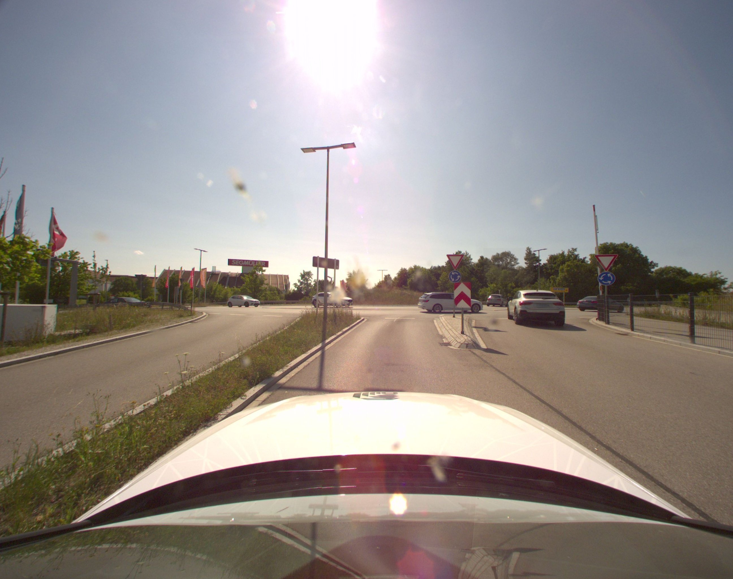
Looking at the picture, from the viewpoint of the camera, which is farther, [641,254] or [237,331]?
[641,254]

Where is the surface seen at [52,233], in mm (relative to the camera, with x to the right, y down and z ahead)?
(-20369, -3428, 17482)

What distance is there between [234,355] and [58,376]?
9.64 ft

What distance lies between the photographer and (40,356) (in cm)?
631

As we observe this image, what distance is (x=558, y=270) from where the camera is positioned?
61.5 m

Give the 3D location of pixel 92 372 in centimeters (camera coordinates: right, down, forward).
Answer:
(-535, 159, 526)

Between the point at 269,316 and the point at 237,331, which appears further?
the point at 269,316

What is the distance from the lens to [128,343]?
26.2ft

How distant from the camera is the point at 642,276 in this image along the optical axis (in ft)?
181

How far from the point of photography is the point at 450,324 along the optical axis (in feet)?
34.0

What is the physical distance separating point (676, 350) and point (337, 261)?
1215cm

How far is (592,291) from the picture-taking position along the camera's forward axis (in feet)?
161

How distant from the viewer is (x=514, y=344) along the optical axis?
758cm

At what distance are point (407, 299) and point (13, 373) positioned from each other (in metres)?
32.1

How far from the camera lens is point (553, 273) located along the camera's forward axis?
62.5 metres

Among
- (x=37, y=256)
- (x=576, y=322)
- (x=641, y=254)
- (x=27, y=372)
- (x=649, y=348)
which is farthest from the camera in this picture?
(x=641, y=254)

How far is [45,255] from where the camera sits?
8883mm

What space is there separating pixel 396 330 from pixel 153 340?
25.7 ft

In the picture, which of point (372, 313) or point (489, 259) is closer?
point (372, 313)

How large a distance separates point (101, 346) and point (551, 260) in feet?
248

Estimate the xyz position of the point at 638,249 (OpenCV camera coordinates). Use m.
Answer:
(54.73, -7.73, 56.33)

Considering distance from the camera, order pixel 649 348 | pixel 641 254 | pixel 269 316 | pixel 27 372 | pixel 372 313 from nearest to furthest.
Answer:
1. pixel 27 372
2. pixel 649 348
3. pixel 269 316
4. pixel 372 313
5. pixel 641 254

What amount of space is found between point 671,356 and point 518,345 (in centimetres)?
294
